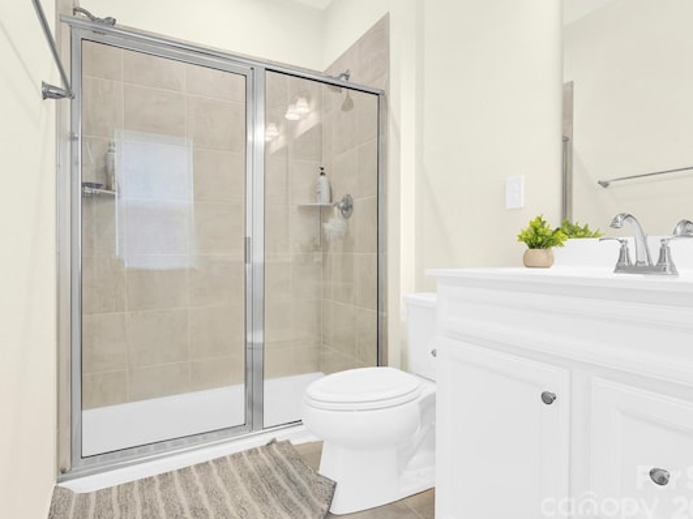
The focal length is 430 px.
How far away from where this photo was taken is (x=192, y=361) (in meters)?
2.24

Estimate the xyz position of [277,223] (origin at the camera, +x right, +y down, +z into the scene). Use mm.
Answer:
(-346, -180, 2157)

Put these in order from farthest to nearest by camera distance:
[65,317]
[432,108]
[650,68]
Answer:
[432,108], [65,317], [650,68]

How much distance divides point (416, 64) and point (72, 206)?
163cm

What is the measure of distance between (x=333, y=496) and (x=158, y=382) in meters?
1.17

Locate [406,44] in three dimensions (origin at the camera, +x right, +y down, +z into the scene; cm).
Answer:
(29, -104, 209)

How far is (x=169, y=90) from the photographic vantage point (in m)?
2.10

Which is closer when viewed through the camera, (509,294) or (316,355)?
(509,294)

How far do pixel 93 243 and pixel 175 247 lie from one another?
0.37m

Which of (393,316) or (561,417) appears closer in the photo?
(561,417)

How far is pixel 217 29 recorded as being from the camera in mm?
2528

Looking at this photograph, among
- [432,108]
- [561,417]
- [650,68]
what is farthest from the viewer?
[432,108]

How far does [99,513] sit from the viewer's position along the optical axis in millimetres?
1442

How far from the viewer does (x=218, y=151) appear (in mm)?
2152

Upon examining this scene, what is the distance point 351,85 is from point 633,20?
126 cm

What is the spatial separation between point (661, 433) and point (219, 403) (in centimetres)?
183

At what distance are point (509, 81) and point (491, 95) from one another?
0.29 ft

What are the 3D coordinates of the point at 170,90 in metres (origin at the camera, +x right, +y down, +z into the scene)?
(-0.85, -0.82, 2.10)

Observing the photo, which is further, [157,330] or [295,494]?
[157,330]

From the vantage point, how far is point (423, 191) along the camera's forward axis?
2.08 meters

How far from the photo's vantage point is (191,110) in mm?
2173

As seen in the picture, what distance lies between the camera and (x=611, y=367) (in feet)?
2.73

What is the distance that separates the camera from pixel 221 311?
2.20 meters
